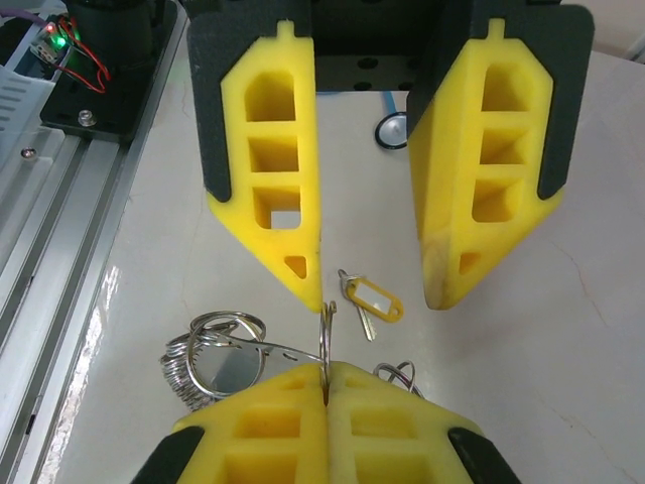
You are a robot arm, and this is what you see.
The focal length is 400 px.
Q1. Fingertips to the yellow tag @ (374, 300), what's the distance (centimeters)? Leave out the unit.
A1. 21.9

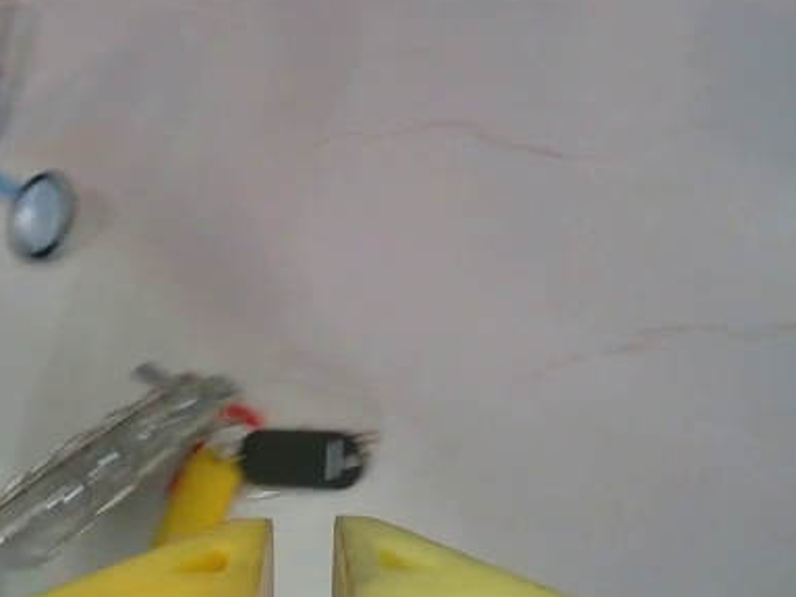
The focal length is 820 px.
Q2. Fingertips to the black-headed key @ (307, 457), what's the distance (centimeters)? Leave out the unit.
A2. 20.8

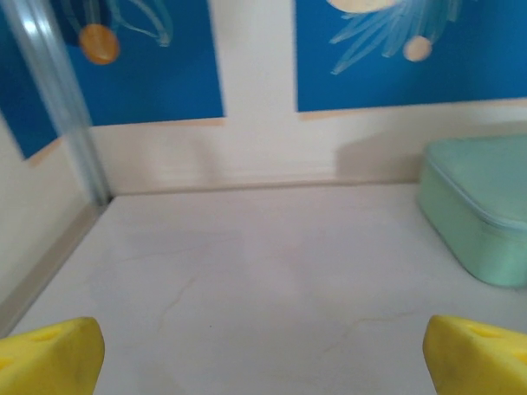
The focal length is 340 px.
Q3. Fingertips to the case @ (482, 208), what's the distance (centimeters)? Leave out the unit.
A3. 38.5

